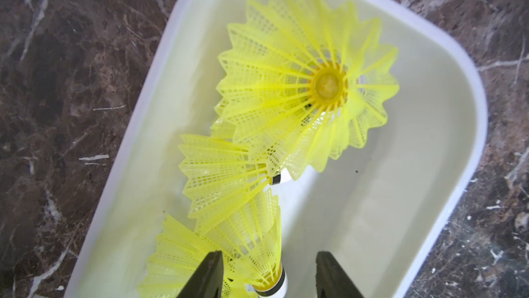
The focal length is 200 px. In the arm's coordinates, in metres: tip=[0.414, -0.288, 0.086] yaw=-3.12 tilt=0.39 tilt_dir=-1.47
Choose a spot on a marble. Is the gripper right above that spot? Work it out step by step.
Marble: at (76, 27)
Going straight down, the gripper lands at: (271, 204)
Gap right in the picture ≈ -0.156 m
Gap up in the picture ≈ 0.136 m
Picture right, in the arm's axes = (cos(yaw), sin(yaw)) = (cos(-3.12), sin(-3.12)) = (-1.000, -0.022)
Picture up, in the arm's axes = (-sin(yaw), cos(yaw)) = (0.022, -1.000)
Move = gap right × picture right + gap up × picture up = -0.156 × (-1.000, -0.022) + 0.136 × (0.022, -1.000) = (0.159, -0.133) m
Goal = tip + move = (0.414, -0.288) + (0.159, -0.133) = (0.573, -0.421) m
Distance to move = √(0.159² + (-0.133)²) = 0.207 m
Lined up (within 0.02 m)? 0.207 ≥ 0.02, so no
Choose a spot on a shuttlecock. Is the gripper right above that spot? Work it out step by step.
Shuttlecock: at (307, 84)
Going straight down, the gripper lands at: (271, 204)
Gap right in the picture ≈ 0.020 m
Gap up in the picture ≈ 0.082 m
Picture right, in the arm's axes = (cos(yaw), sin(yaw)) = (cos(-3.12), sin(-3.12)) = (-1.000, -0.022)
Picture up, in the arm's axes = (-sin(yaw), cos(yaw)) = (0.022, -1.000)
Move = gap right × picture right + gap up × picture up = 0.020 × (-1.000, -0.022) + 0.082 × (0.022, -1.000) = (-0.018, -0.082) m
Goal = tip + move = (0.414, -0.288) + (-0.018, -0.082) = (0.396, -0.370) m
Distance to move = √((-0.018)² + (-0.082)²) = 0.084 m
Lined up (within 0.02 m)? 0.084 ≥ 0.02, so no
